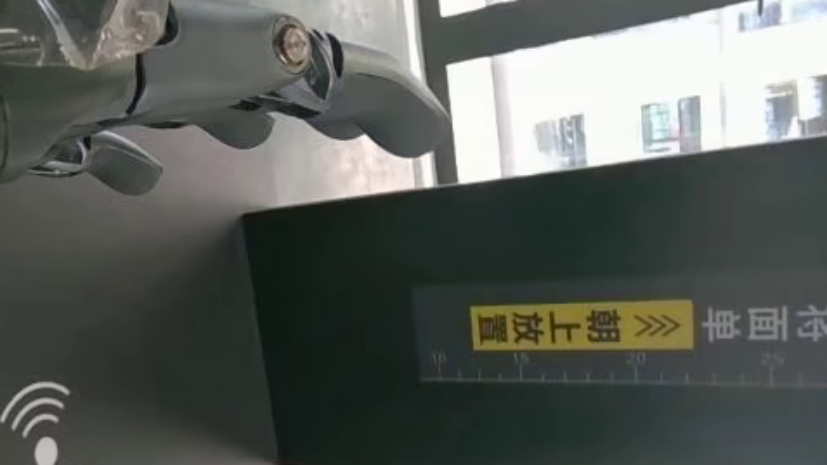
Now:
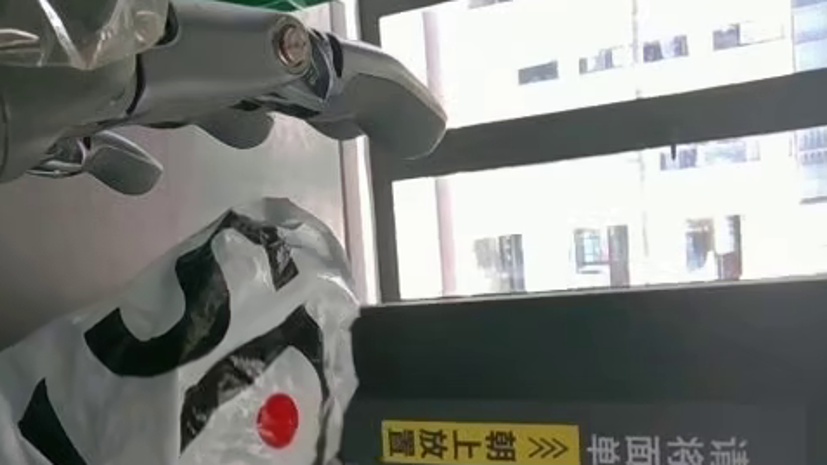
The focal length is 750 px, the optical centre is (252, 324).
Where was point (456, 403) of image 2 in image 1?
[551, 283]
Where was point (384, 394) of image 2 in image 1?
[471, 279]
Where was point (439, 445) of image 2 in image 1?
[534, 328]
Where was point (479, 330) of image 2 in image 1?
[577, 202]
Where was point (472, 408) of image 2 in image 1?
[569, 288]
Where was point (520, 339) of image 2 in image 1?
[625, 208]
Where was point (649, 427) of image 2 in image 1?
[773, 298]
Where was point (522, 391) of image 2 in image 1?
[628, 266]
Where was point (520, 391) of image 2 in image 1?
[626, 266]
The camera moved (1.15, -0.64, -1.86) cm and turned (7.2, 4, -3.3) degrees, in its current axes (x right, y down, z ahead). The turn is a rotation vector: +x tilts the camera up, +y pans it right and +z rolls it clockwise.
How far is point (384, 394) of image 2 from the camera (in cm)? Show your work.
In image 1: (471, 279)
Lens distortion: small
Corrected for the turn = (471, 279) rotated by (-7.2, -4, 3.3) degrees = (415, 384)
Parallax in x = 415 - 384 = 31 px
Pixels from centre = 415 - 252 = 163 px
Depth = (focal length × move right - pixels from centre × move ahead) / parallax = (750 × 1.15 - 163 × (-1.86)) / 31 = (862.5 - (-303.18)) / 31 = 1165.68 / 31 = 37.6 cm
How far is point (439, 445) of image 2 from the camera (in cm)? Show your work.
In image 1: (534, 328)
Lens distortion: small
Corrected for the turn = (534, 328) rotated by (-7.2, -4, 3.3) degrees = (475, 436)
Parallax in x = 475 - 439 = 36 px
Pixels from centre = 475 - 252 = 223 px
Depth = (focal length × move right - pixels from centre × move ahead) / parallax = (750 × 1.15 - 223 × (-1.86)) / 36 = (862.5 - (-414.78)) / 36 = 1277.28 / 36 = 35.5 cm
